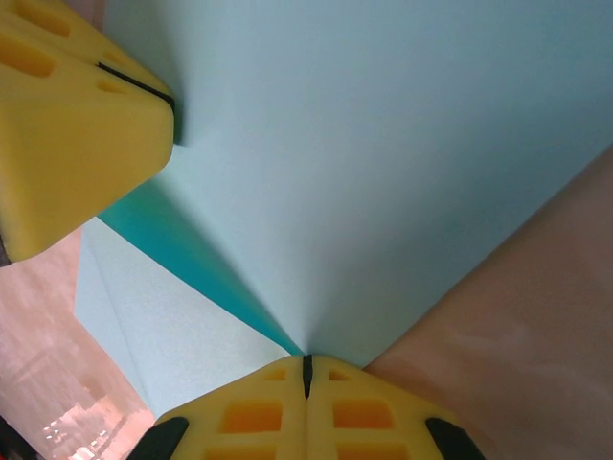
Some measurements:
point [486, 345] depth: 0.067 m.
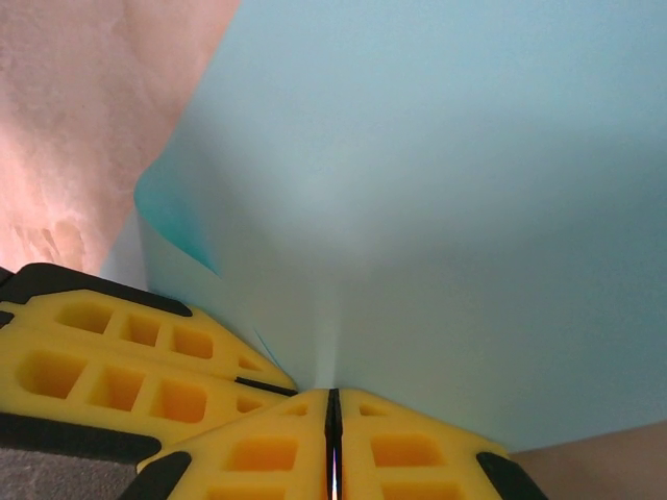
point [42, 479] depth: 0.062 m.
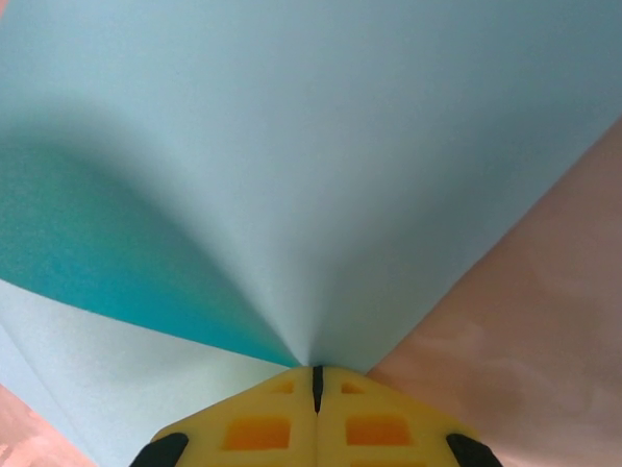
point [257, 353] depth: 0.094 m.
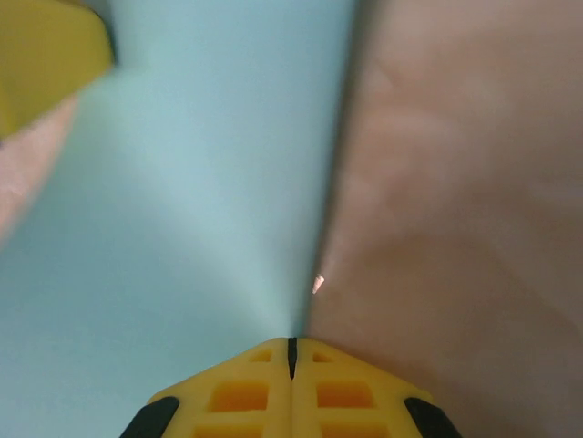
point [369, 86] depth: 0.070 m.
